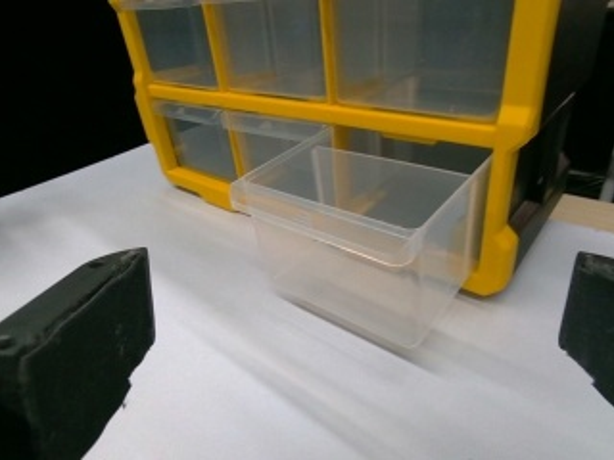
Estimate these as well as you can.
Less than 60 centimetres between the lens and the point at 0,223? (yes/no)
yes

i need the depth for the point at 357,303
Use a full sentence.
The depth of the point at 357,303 is 24.4 centimetres.

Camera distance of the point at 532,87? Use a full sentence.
In this image, the depth of the point at 532,87 is roughly 20.5 centimetres.

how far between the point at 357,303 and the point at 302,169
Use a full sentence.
As the crow flies, the point at 357,303 to the point at 302,169 is 10.1 centimetres.

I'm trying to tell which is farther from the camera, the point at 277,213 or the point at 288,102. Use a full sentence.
Of the point at 277,213 and the point at 288,102, the one with the larger depth is the point at 288,102.

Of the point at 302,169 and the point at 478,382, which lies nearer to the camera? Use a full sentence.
Looking at the point at 302,169 and the point at 478,382, what sits nearer the lens is the point at 478,382.

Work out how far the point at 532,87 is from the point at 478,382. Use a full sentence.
Taking depth into account, the point at 532,87 and the point at 478,382 are 15.9 centimetres apart.

